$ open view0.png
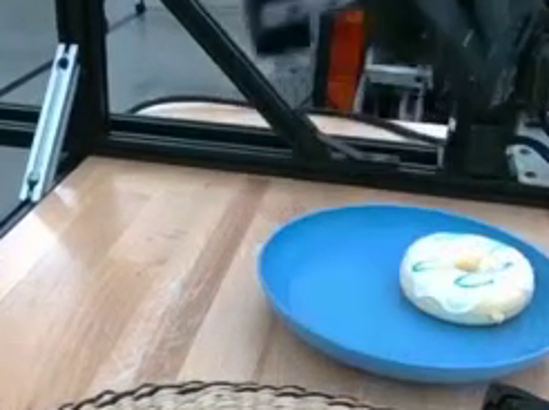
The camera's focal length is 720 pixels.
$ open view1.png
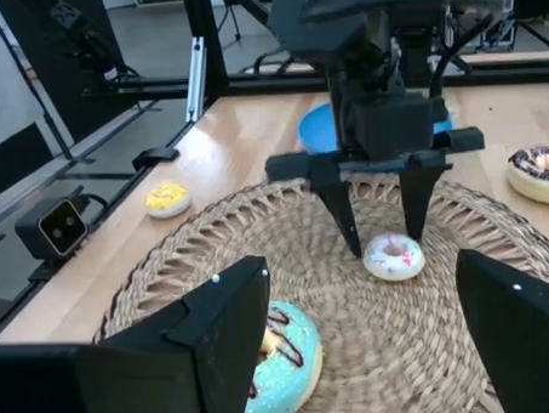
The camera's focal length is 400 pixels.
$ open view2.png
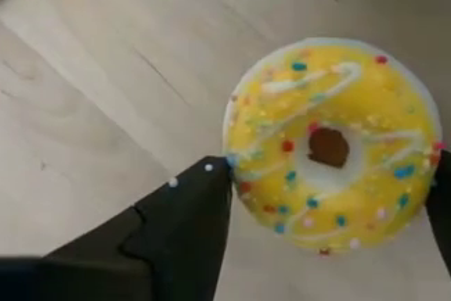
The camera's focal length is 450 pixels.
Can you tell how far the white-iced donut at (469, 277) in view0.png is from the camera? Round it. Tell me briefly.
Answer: It's 17 inches away.
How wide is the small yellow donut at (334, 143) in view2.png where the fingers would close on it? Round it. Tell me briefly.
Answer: Close to 2 inches.
